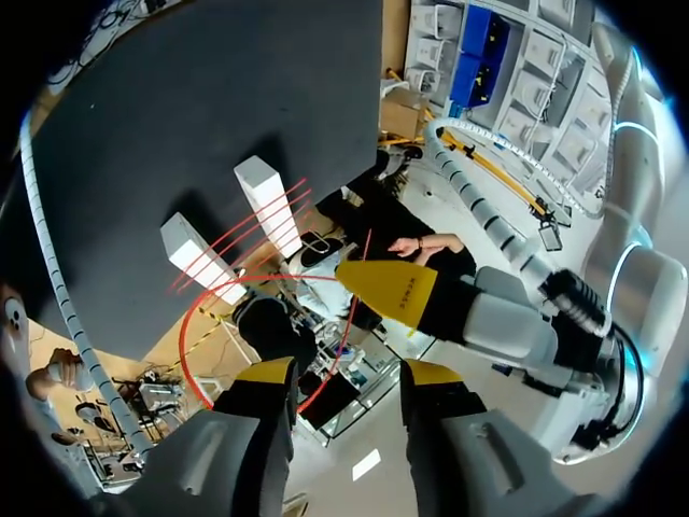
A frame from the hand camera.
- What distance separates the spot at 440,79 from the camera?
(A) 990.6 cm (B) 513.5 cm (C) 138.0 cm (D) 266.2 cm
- (C) 138.0 cm
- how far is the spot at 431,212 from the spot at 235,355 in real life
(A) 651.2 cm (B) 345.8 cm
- (B) 345.8 cm
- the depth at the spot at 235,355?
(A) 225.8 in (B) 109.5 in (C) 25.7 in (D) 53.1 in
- (B) 109.5 in
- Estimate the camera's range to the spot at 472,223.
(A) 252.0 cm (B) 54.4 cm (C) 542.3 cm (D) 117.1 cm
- (A) 252.0 cm
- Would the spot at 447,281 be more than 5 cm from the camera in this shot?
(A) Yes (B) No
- (A) Yes
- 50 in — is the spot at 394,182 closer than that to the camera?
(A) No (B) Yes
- (A) No
